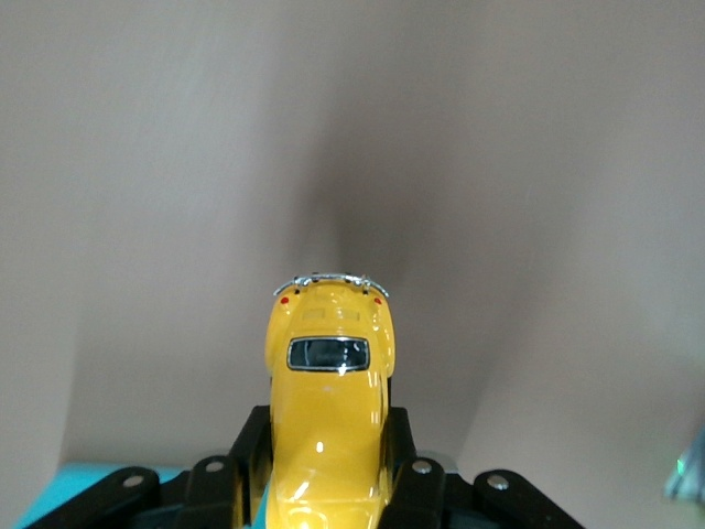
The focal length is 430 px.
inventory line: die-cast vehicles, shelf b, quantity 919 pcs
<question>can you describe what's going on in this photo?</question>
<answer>a black gripper is holding a small yellow toy car against a plain, greyish background with soft shadows. there's a bit of bright blue at the lower left and a pale bluish object partly in view at the right edge.</answer>
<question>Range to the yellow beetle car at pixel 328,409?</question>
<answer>About 13.1 centimeters.</answer>
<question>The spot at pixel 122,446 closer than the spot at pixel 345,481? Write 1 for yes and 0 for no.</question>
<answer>0</answer>
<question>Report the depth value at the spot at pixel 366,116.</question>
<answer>About 28.9 centimeters.</answer>
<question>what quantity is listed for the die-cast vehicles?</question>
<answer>919 pcs</answer>
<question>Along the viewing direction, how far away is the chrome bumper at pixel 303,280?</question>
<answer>About 15.7 centimeters.</answer>
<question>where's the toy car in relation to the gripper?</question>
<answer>the toy car is held between the two black gripper fingers.</answer>
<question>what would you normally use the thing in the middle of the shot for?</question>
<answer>it's a toy model car, normally used for play or for display.</answer>
